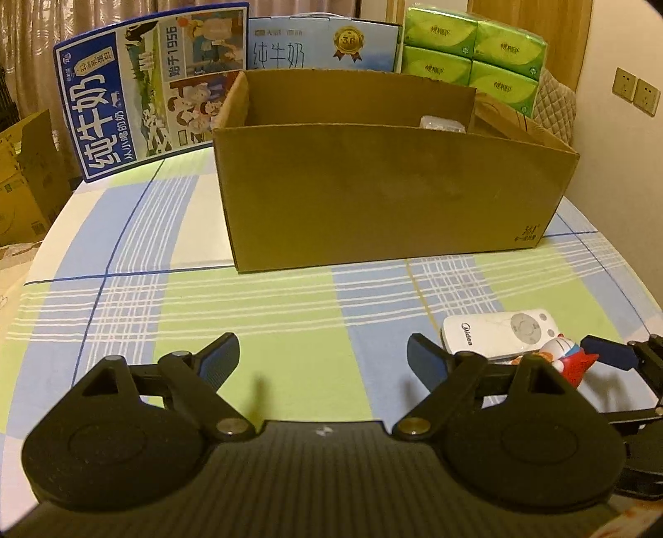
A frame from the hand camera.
<question>farther from camera: the surface at (300, 193) than the surface at (463, 118)?</question>
<answer>no</answer>
<question>When you look at this photo, can you tell me which of the two, the surface at (517, 77) or the surface at (214, 354), is positioned farther away from the camera that took it?</question>
<answer>surface at (517, 77)</answer>
<question>Camera-wise, the surface at (344, 10) or the surface at (262, 224), which is closer?</question>
<answer>surface at (262, 224)</answer>
<question>Find the depth of the surface at (131, 355). Report lengths in m. Round it. Just the number.</question>
<answer>0.19</answer>
<question>What's the 3D distance the surface at (131, 355) to the surface at (517, 77) in m? Round it. Just the number.</question>
<answer>0.66</answer>
